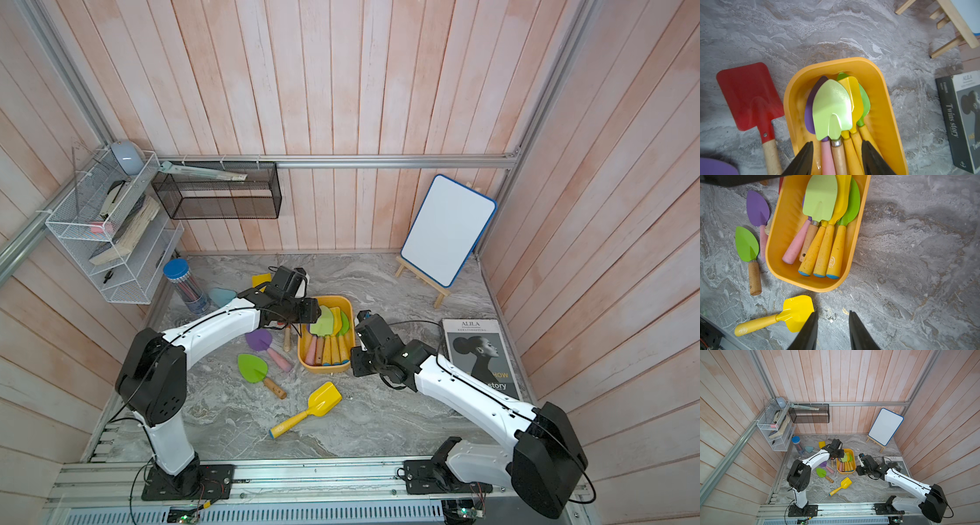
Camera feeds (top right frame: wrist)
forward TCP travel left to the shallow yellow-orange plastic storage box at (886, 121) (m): 0.079
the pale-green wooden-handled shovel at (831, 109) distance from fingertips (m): 0.069
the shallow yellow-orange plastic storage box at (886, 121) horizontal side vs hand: right
